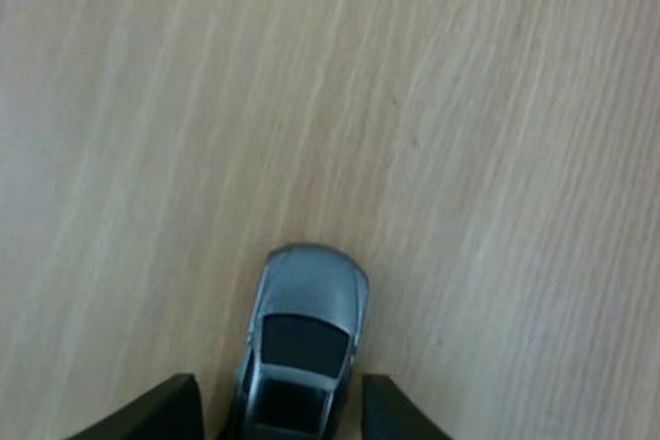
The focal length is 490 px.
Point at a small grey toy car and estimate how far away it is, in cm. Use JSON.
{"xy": [297, 370], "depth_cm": 10.7}
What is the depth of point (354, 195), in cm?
13.0
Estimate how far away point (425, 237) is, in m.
0.131
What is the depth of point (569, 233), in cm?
13.4
